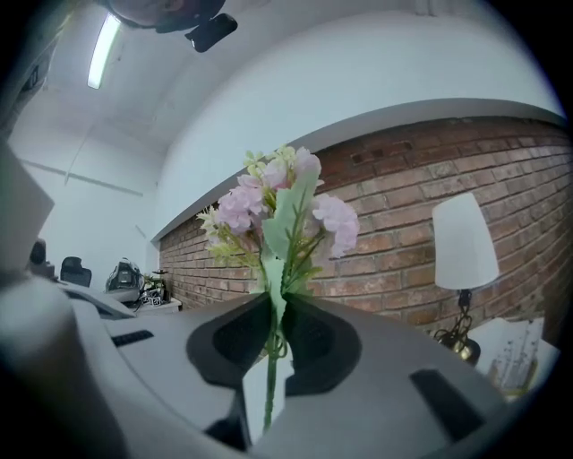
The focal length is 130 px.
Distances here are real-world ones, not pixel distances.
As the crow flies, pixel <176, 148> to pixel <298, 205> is 206.8 cm.
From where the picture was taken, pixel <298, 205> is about 9.7 cm away.
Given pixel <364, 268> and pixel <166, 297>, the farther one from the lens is pixel <166, 297>.
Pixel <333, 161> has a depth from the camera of 45.1 cm.
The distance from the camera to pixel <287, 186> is 10.2 cm.
